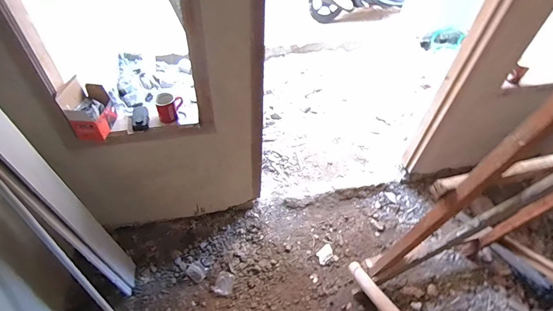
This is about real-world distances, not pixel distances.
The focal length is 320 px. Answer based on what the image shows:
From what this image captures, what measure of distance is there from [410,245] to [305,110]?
4.328 ft

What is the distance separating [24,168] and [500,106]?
176.1 cm

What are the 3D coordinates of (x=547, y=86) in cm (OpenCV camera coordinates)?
(109.7, -27.8, 128.1)

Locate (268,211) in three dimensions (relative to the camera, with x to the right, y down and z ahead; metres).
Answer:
(-0.039, 0.276, 1.564)

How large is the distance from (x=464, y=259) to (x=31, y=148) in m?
1.732

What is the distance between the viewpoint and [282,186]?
171.5cm

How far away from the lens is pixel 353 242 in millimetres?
1520

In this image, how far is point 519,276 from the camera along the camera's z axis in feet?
4.712

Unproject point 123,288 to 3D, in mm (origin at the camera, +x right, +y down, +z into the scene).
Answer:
(-596, 517, 1231)

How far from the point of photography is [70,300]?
1.180 m

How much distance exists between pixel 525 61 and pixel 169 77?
81.60 inches

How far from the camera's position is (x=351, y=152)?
6.393ft

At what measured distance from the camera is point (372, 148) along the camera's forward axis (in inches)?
77.63

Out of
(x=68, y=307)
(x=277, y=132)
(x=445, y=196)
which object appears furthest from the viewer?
(x=277, y=132)

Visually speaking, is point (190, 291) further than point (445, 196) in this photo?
Yes

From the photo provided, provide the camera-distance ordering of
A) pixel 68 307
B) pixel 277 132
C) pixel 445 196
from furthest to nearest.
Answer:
pixel 277 132 > pixel 68 307 > pixel 445 196

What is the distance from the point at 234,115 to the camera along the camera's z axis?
1.117m

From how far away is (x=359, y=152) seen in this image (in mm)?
1953

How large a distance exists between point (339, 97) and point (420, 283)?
138.5 centimetres

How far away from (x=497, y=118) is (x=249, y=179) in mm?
1162

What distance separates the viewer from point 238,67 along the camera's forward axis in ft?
3.206

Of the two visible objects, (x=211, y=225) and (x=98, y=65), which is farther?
(x=98, y=65)
